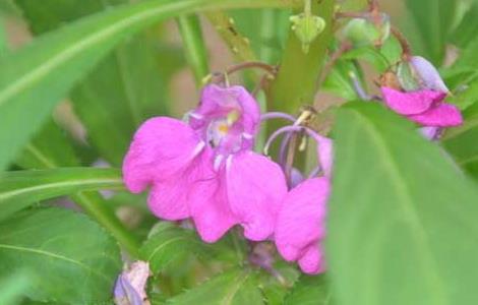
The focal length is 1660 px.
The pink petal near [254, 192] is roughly 1.3 cm across.
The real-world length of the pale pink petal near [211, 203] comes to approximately 2.1 cm.
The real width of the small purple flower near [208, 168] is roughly 3.6 cm.
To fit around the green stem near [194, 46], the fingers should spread 0.5 cm.
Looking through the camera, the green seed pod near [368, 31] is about 36.8 cm away.
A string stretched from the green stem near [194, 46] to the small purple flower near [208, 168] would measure 6.5 cm.
